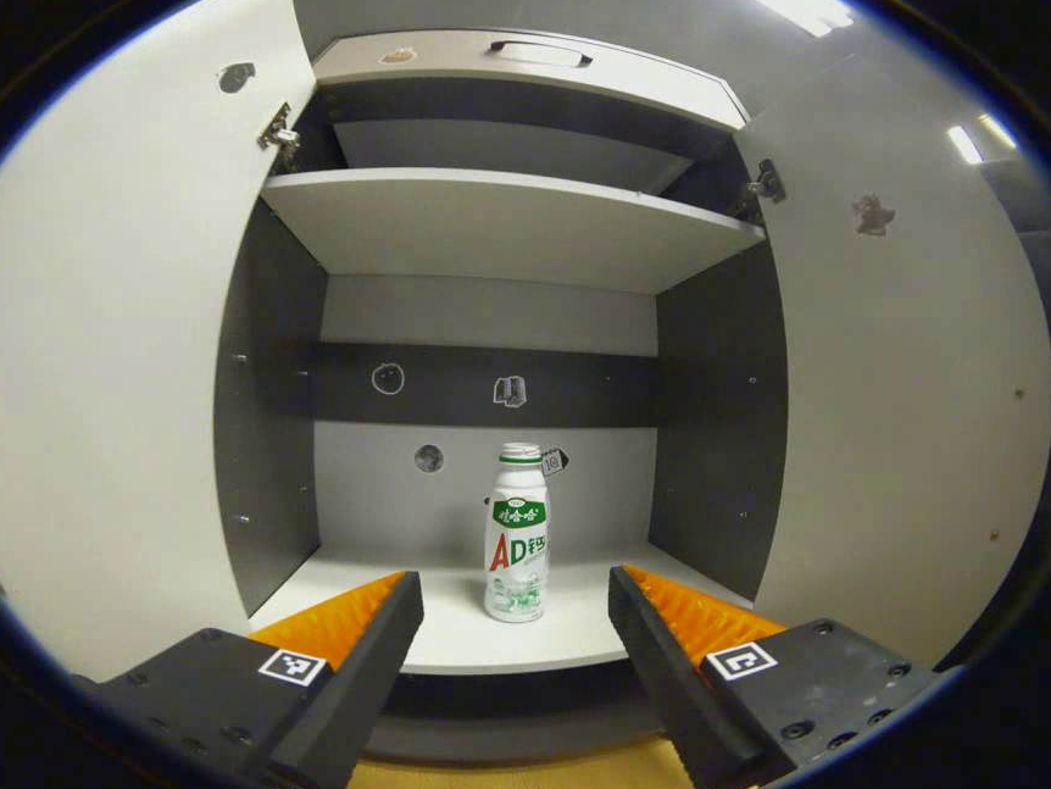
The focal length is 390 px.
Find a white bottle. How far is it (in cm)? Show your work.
Position in the image: (516, 532)
Opposite edges: (484, 532), (549, 534)
Apparent span = √((549 − 484)² + (534 − 532)²) = 65 px
Physical span ≈ 6.1 cm
Distance = focal length × physical span ÷ apparent span = 390 × 6.1 ÷ 65 = 36.6 cm
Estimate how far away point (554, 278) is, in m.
0.540
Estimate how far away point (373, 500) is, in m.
0.524
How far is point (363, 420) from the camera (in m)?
0.530
